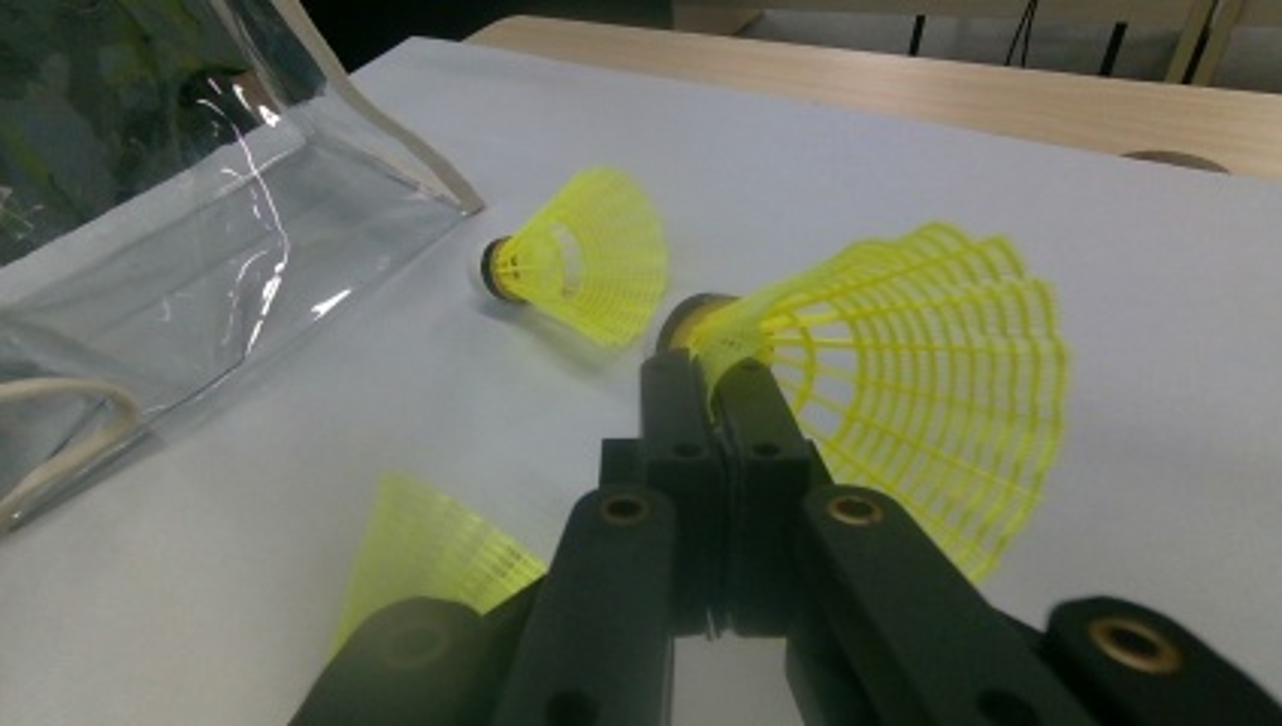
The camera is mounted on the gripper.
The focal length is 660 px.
[request] To get to the yellow shuttlecock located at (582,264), which way along the depth axis does the bag located at (219,195) move, closer to the camera or farther from it?
[reply] closer
[request] Keeping the bag located at (219,195) where it is, which way must the yellow shuttlecock be moved to reach it, right or left?
[reply] left
[request] Hey, quick question: would the yellow shuttlecock be too wide for the gripper if the fingers open to 2cm? (Y/N)
[reply] Y
